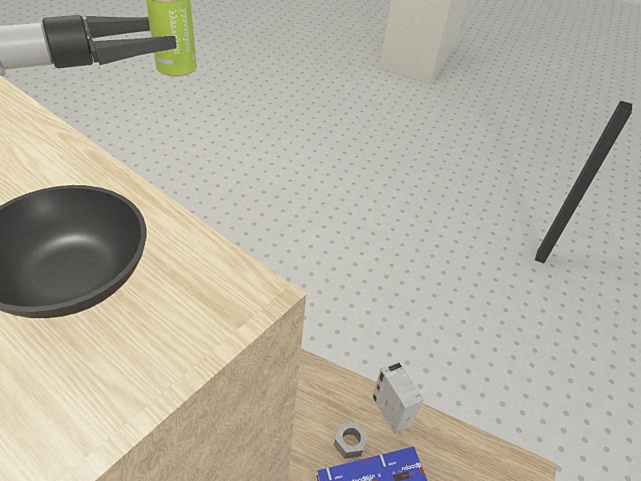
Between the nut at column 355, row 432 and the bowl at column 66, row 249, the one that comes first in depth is the bowl.
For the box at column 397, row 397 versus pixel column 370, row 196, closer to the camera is the box at column 397, row 397.
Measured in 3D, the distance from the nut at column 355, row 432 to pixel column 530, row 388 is 105.1 centimetres.
